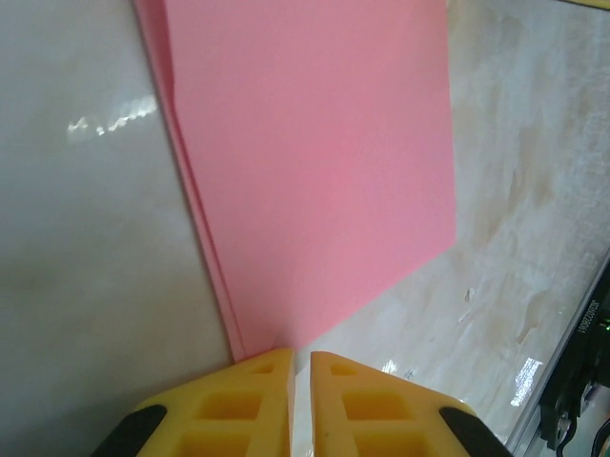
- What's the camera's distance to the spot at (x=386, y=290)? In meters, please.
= 0.118
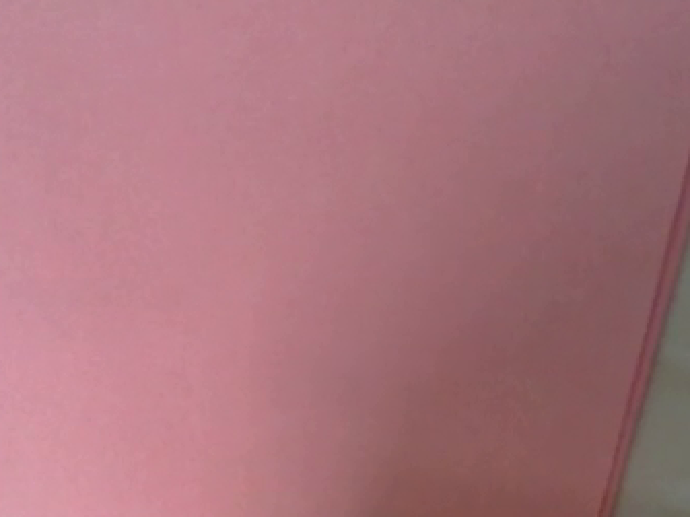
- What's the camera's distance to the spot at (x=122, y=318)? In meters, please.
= 0.089
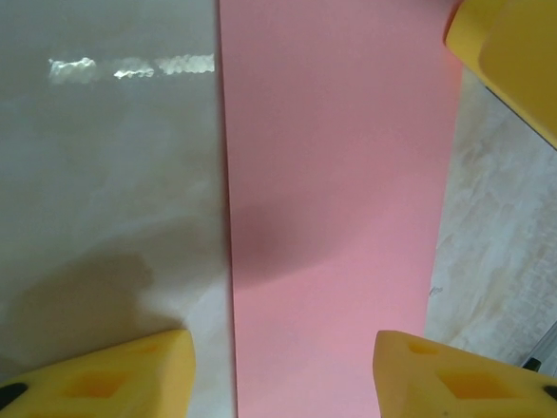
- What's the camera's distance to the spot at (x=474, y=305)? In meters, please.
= 0.230
